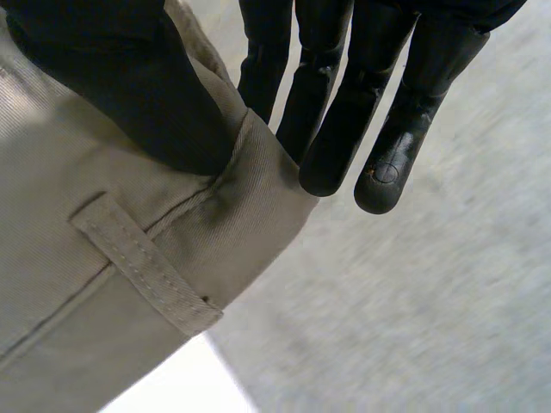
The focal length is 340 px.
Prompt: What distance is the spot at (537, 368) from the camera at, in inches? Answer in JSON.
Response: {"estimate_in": 22.9}

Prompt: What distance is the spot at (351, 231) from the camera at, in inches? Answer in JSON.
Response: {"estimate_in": 26.7}

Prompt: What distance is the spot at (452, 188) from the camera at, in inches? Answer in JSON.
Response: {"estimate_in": 25.1}

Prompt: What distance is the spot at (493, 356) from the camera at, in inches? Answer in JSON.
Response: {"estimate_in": 23.6}

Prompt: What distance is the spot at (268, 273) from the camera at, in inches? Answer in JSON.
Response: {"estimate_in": 28.2}

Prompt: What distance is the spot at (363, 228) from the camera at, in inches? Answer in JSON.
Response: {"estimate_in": 26.5}

